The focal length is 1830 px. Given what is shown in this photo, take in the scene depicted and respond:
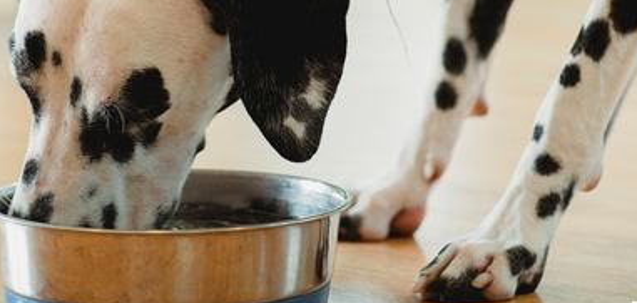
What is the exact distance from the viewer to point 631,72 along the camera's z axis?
2794 millimetres

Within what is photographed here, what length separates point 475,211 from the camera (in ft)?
10.8

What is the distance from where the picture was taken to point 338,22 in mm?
2404

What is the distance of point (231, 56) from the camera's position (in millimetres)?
2361

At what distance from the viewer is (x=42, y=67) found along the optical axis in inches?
91.0

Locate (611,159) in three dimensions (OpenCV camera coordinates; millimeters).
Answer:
(608, 18, 3785)

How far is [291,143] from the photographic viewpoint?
2.42m

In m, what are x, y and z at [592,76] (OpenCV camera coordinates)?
(0.41, -0.11, 2.75)

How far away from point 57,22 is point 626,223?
131 cm

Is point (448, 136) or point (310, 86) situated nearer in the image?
point (310, 86)

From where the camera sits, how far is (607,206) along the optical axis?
3.36 m

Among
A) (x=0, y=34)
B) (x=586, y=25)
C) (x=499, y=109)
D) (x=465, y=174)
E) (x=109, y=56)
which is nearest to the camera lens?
(x=109, y=56)

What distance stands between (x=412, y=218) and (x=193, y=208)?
0.51 m

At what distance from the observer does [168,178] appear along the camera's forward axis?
243cm

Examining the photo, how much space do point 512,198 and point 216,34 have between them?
2.03 ft

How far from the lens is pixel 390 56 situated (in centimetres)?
521

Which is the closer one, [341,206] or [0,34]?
[341,206]

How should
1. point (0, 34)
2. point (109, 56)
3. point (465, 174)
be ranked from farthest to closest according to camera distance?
point (0, 34), point (465, 174), point (109, 56)

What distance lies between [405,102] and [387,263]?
1.58 meters

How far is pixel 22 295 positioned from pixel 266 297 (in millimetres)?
325

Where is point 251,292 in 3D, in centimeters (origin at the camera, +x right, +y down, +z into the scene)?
(-9, 18, 238)

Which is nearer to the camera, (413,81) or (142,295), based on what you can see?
(142,295)

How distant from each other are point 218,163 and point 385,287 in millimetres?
1092
